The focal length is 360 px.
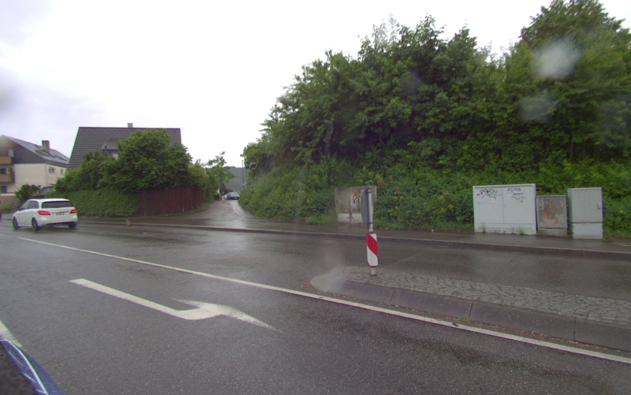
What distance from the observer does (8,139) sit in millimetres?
55215

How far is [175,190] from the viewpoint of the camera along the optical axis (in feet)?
76.3

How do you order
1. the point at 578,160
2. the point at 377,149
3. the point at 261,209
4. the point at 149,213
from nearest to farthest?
the point at 578,160 < the point at 377,149 < the point at 261,209 < the point at 149,213

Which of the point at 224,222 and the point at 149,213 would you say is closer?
the point at 224,222

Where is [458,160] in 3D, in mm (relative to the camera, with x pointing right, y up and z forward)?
(5984, 1510, 14956)

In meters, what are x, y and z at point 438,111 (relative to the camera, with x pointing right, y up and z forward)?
(5.06, 3.46, 14.74)

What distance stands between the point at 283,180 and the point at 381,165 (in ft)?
19.4

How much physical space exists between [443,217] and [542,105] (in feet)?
18.2

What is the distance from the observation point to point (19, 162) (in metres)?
55.3

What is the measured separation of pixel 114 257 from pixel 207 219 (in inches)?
466

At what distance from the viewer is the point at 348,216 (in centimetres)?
1552

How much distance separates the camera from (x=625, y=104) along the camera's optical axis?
12.3 metres

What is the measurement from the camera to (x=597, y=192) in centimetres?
1037

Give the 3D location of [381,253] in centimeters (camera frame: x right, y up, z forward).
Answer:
(262, -214, 1433)

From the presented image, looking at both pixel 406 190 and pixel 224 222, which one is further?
pixel 224 222

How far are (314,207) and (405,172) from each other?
168 inches

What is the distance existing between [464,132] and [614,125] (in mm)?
4949

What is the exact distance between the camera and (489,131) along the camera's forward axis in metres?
16.2

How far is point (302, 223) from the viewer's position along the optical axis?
16.2 metres

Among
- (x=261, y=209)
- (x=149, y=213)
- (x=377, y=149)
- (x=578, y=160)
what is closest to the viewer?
(x=578, y=160)

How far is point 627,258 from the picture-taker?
7.97 metres

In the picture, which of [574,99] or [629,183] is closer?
[629,183]

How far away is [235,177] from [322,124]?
32074 millimetres
